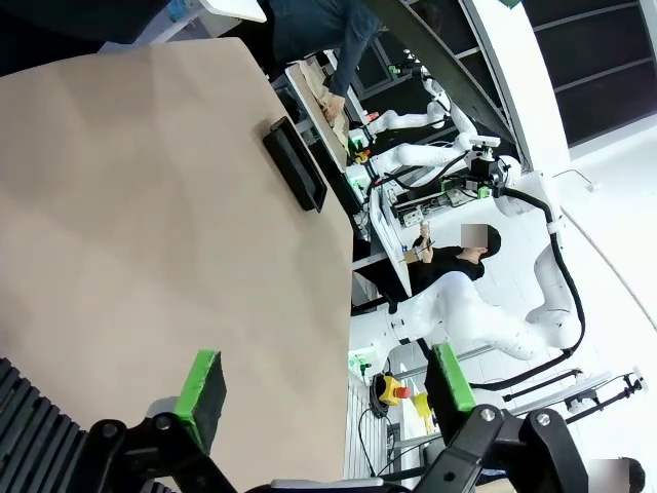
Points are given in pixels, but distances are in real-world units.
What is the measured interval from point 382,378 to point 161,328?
0.953 m

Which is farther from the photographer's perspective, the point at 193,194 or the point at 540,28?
the point at 540,28

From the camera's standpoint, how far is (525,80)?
3.858 m

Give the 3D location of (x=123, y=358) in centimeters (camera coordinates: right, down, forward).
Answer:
(-15.3, 8.0, 24.2)

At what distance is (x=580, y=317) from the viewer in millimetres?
867

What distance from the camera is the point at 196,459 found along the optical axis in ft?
0.282

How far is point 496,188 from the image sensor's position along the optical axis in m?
0.852

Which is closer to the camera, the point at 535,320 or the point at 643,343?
the point at 535,320

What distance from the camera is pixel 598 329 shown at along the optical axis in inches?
103.42

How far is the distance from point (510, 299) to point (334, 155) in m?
2.713

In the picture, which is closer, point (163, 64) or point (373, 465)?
point (163, 64)

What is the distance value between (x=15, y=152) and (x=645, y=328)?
3.733 metres

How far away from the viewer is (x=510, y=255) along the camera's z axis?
154.80 inches

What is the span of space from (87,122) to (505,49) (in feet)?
15.725

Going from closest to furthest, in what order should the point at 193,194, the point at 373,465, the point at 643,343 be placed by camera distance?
1. the point at 193,194
2. the point at 373,465
3. the point at 643,343

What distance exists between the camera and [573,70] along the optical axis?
11.491ft

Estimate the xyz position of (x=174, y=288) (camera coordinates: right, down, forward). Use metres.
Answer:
(-0.142, 0.033, 0.324)

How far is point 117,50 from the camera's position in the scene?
339mm

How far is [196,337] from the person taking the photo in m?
0.326

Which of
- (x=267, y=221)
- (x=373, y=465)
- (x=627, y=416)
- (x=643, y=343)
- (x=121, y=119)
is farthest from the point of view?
(x=643, y=343)

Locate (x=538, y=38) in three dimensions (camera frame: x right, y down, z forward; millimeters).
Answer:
(2523, -2562, 3434)

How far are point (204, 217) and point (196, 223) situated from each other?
0.021m

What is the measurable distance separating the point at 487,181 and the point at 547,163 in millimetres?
4499
